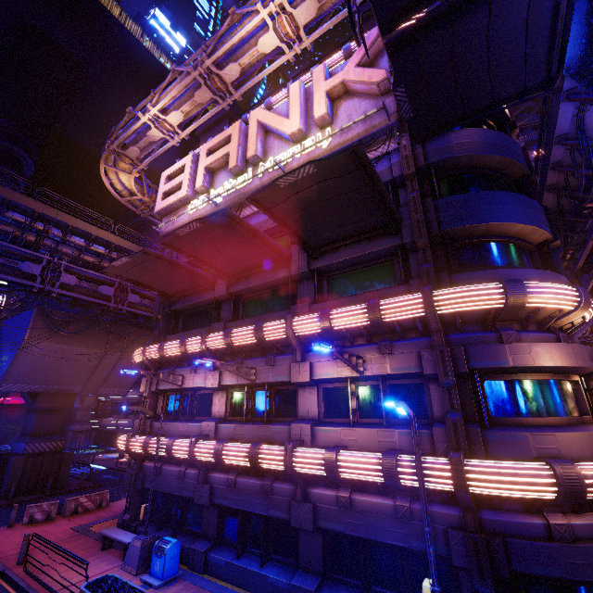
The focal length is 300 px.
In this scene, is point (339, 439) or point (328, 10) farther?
point (328, 10)

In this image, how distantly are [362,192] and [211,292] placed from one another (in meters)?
10.1

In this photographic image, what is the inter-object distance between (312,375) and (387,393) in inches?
111

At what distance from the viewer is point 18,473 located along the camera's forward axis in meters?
22.4

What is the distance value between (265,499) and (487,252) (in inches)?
474

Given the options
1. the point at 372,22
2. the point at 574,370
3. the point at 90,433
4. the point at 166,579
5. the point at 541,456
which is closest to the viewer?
the point at 541,456

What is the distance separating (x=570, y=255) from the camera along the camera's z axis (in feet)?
56.3

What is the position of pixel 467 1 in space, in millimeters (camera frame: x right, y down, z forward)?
(4349, -7508, 7543)

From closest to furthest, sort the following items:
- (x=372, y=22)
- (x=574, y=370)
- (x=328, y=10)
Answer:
1. (x=574, y=370)
2. (x=328, y=10)
3. (x=372, y=22)

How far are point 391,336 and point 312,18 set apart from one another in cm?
1614

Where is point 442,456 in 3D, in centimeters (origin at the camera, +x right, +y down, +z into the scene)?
(410, 449, 832)

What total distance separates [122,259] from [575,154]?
19.6m

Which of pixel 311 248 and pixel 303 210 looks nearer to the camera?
pixel 303 210

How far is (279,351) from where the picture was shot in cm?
1288

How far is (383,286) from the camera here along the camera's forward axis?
1170 centimetres

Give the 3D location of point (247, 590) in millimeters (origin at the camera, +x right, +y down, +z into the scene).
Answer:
(-1705, 10309, 10391)

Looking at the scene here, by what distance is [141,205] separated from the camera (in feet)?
92.9

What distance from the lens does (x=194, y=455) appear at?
1248 centimetres

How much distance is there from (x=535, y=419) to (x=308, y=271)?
9012 millimetres

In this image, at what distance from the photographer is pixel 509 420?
27.5 feet

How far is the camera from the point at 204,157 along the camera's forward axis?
58.7 feet

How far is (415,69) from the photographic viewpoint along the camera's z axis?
9086 millimetres

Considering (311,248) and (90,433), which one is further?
(90,433)
